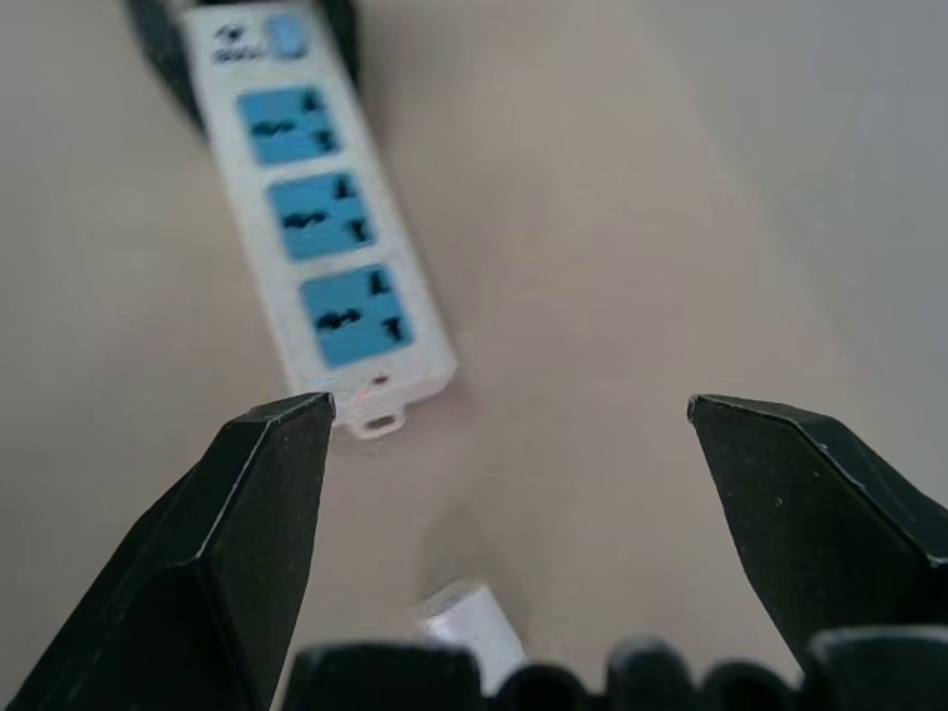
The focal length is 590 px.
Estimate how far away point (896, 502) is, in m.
0.063
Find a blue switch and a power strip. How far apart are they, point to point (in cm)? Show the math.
Blue switch: at (285, 28), depth ≈ 23.5 cm
Power strip: at (344, 289), depth ≈ 20.5 cm
Difference in the image plane ≈ 11.4 cm
Depth difference = 23.5 − 20.5 = 3.0 cm
Straight-line distance = √(difference in the image plane² + depth difference²) = √(11.4² + 3.0²) = 11.8 cm
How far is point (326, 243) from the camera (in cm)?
21.0
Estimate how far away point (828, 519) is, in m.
0.068
